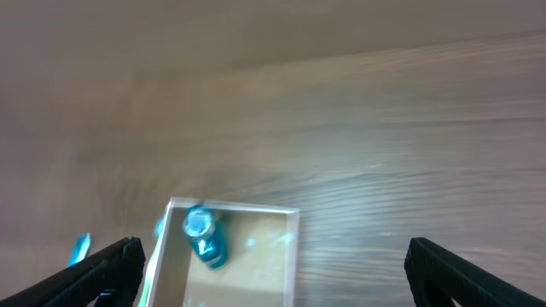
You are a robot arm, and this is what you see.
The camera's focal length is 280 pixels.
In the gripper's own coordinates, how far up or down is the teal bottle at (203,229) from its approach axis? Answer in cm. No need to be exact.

19 cm down

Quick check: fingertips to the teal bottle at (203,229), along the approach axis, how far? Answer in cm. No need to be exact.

24 cm

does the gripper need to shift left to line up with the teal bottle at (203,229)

yes

